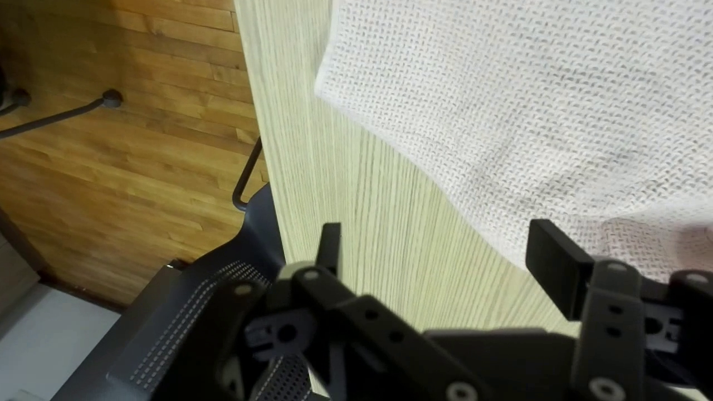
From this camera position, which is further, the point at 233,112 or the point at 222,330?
the point at 233,112

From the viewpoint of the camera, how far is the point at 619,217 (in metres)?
0.26

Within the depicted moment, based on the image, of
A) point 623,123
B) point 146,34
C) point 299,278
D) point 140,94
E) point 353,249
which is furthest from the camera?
point 140,94

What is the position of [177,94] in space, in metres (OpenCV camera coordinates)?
(-0.632, -0.351, 1.405)

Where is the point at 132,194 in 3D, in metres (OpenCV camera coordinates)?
(-1.089, -0.006, 1.946)

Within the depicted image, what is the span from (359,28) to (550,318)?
347 mm

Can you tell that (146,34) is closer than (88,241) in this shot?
Yes

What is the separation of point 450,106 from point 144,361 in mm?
765

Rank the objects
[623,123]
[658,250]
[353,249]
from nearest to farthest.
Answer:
[623,123]
[658,250]
[353,249]

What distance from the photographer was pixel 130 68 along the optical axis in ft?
4.56

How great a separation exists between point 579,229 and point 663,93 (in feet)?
0.28

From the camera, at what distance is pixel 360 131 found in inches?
13.36

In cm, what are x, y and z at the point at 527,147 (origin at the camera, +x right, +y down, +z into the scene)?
(10.0, -2.9, 24.2)

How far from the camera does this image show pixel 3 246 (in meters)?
2.68

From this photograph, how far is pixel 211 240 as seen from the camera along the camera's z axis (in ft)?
6.56

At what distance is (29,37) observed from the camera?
1448 mm

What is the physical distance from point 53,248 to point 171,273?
1.19 metres

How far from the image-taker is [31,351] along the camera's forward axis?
9.058 ft

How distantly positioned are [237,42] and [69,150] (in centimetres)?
120.7

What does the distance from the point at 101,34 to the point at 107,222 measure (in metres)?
1.23

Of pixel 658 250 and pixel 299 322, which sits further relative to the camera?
pixel 658 250

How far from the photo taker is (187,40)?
1238mm

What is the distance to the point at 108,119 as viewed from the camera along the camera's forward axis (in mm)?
1615
